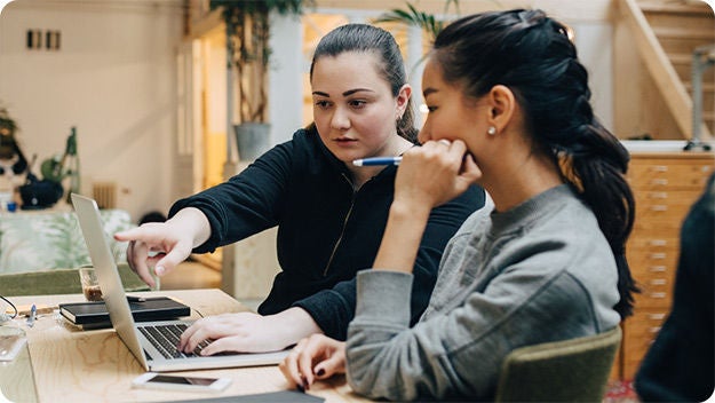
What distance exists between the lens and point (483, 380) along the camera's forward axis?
97 cm

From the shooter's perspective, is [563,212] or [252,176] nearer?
[563,212]

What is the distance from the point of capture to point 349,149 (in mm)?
1637

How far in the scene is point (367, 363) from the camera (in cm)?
105

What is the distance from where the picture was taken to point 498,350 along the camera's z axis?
960 millimetres

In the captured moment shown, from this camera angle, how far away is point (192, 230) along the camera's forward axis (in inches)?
60.7

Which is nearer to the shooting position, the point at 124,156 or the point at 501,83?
the point at 501,83

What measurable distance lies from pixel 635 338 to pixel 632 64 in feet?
11.4

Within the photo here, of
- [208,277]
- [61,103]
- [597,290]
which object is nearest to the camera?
[597,290]

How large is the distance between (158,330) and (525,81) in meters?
0.88

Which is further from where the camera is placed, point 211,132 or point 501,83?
point 211,132

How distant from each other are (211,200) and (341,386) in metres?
0.65

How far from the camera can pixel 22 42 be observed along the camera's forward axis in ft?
30.3

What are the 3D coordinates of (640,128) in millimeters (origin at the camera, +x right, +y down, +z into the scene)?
(2290, -589, 6676)

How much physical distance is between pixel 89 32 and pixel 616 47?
19.3 ft

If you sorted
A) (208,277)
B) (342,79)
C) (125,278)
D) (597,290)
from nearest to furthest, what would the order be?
1. (597,290)
2. (342,79)
3. (125,278)
4. (208,277)

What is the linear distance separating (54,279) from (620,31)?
5587 millimetres

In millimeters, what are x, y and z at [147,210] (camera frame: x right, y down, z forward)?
(-2523, 103, 9875)

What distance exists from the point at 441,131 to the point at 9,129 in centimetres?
596

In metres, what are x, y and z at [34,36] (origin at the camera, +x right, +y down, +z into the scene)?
(-3.64, -1.87, 9.30)

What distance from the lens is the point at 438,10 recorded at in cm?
679

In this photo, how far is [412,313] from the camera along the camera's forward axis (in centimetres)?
149

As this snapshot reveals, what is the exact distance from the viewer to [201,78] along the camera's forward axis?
9.38 metres
